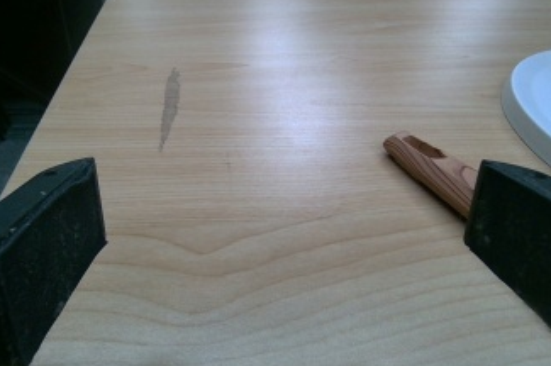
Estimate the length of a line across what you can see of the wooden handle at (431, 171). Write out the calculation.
Physical size ≈ 1.7 cm
Edge pixels: (423, 182), (444, 154)
Size in the image = sqrt((444 - 423)^2 + (182 - 154)^2) = 35 px
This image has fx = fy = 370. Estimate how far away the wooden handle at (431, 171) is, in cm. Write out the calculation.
Depth = focal length * physical size / size in the image = 370 * 1.7 / 35 = 18.0 cm
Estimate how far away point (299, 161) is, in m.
0.191
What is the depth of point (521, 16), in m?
0.359
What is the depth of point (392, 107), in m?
0.230
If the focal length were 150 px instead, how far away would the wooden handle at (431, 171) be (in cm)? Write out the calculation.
Depth = focal length * physical size / size in the image = 150 * 1.7 / 35 = 7.3 cm
